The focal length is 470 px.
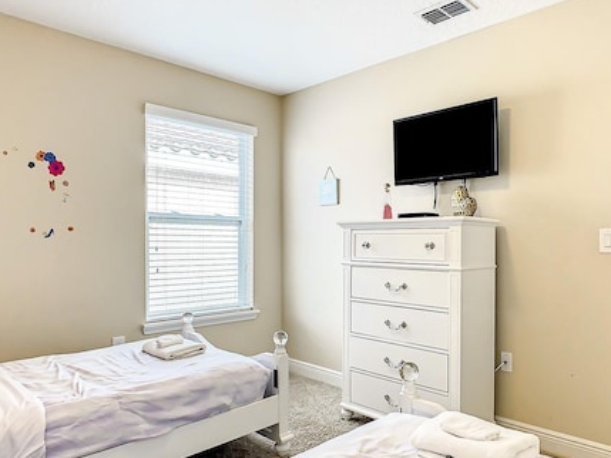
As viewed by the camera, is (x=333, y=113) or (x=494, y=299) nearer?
(x=494, y=299)

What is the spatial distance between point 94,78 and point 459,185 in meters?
2.50

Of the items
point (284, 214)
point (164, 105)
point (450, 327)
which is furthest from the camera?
point (284, 214)

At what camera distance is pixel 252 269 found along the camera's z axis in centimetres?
409

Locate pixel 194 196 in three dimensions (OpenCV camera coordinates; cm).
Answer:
(-86, -24, 379)

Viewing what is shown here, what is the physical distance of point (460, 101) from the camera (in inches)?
119

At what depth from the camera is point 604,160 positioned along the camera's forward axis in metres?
2.37

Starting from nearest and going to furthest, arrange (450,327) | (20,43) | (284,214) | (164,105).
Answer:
(450,327) → (20,43) → (164,105) → (284,214)

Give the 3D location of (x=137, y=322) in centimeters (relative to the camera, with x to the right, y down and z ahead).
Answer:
(-119, 67, 343)

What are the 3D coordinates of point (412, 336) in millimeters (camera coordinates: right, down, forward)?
(619, 622, 2645)

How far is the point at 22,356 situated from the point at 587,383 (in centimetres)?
328

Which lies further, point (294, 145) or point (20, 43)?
point (294, 145)

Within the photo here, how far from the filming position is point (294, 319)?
4196mm

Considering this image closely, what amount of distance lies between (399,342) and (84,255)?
2124 millimetres

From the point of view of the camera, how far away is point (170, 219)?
12.0ft

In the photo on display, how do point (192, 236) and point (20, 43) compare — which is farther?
point (192, 236)

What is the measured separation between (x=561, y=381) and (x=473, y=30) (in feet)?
7.13

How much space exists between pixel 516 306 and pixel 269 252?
222 centimetres

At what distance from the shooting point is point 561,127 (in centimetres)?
254

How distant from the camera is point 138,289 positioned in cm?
345

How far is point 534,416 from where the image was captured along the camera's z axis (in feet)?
8.45

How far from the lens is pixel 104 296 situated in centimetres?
330

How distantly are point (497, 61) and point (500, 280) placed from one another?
1330 mm
